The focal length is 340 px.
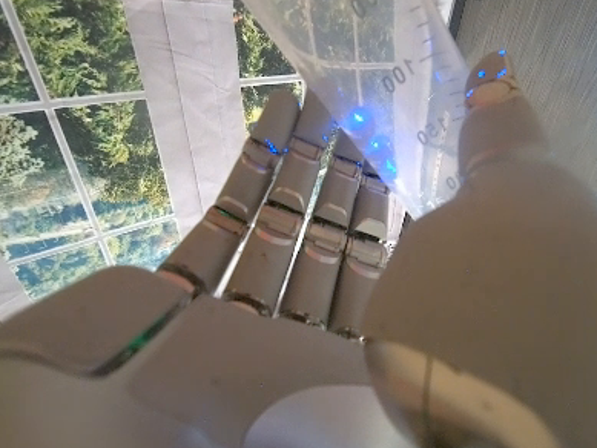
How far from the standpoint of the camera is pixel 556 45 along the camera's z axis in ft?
4.481

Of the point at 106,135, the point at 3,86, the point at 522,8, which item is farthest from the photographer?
the point at 522,8

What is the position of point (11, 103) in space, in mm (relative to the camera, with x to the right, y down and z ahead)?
(-344, -134, 477)

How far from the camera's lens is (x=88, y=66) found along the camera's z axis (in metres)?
0.497

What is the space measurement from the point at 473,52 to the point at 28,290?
6.290ft

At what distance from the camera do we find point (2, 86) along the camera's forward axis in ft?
1.533

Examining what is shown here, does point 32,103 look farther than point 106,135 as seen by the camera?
No

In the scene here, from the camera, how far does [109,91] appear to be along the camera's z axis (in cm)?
52.1

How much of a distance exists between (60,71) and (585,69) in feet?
5.731

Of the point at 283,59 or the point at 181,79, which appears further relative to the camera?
the point at 283,59

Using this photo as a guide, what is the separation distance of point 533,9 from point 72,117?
1.767m

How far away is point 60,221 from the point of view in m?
0.564

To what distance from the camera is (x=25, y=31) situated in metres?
0.454

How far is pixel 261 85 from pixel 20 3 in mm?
309

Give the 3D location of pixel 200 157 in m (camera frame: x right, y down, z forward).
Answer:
(-0.164, -0.105, 0.627)

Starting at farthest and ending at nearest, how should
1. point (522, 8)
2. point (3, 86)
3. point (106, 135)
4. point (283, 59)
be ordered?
point (522, 8)
point (283, 59)
point (106, 135)
point (3, 86)

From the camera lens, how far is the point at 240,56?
0.587 m

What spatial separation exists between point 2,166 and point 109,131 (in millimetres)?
129

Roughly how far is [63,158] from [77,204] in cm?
6.7

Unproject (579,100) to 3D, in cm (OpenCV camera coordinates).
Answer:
(120.3, -48.9, 133.6)

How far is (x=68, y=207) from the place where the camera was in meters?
0.561

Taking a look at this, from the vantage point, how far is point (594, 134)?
1.317 metres
